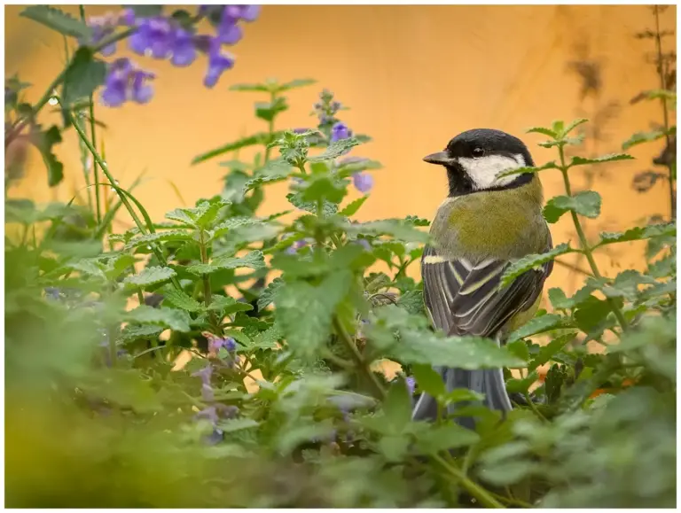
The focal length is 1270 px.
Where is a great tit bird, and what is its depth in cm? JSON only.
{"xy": [481, 256], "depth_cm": 51.1}
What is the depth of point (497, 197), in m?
0.561
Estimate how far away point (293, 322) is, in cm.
33.8
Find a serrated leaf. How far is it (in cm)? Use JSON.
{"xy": [237, 145], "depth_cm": 51.9}
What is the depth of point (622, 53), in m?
0.532
